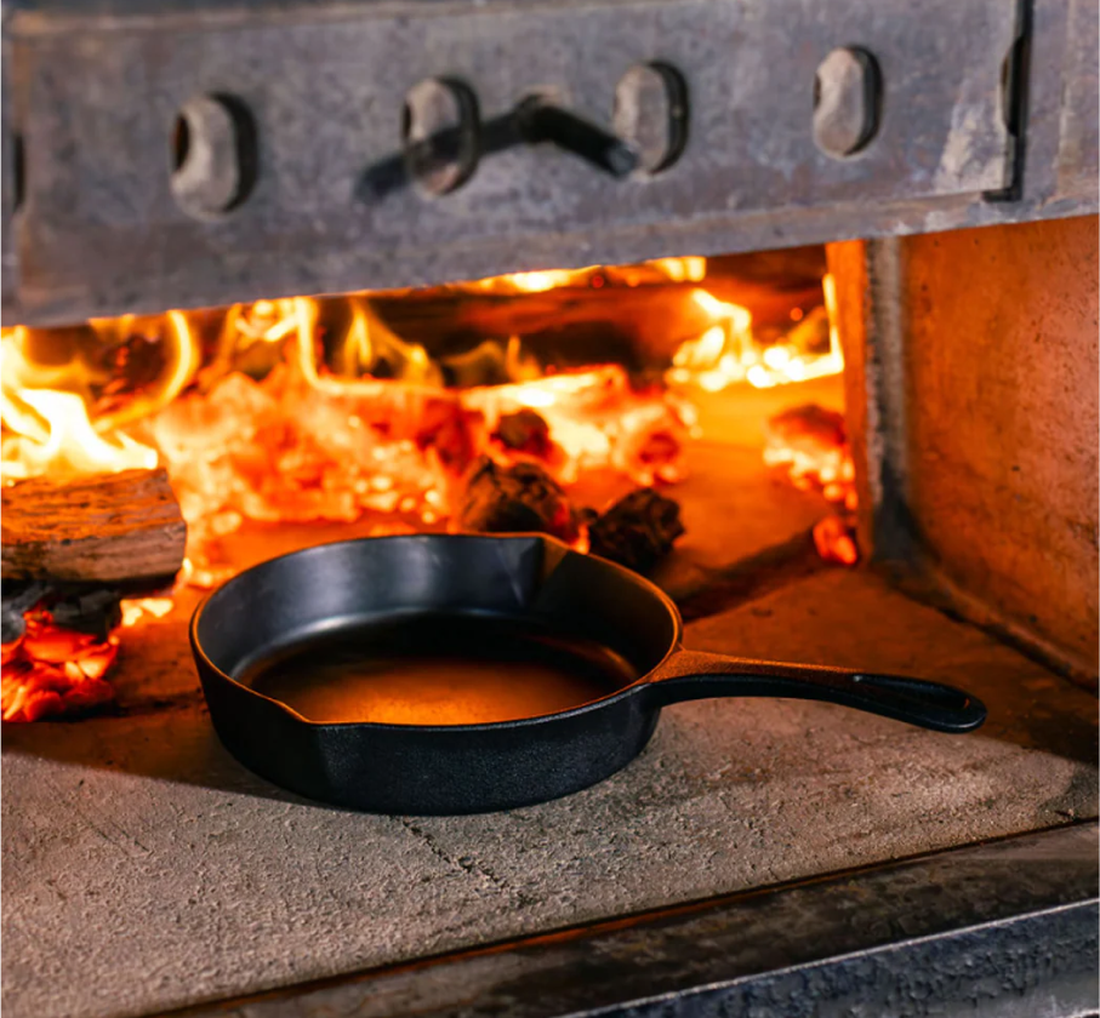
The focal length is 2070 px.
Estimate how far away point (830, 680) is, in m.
0.983
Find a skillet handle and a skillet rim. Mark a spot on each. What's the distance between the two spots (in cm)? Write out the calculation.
Skillet handle: at (818, 687), depth ≈ 97.9 cm
Skillet rim: at (446, 728), depth ≈ 98.5 cm
Difference in the image plane ≈ 17.7 cm
Depth difference = 98.5 - 97.9 = 0.6 cm
Straight-line distance = √(difference in the image plane² + depth difference²) = √(17.7² + 0.6²) = 17.7 cm
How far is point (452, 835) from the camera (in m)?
1.013
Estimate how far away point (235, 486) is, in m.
1.451
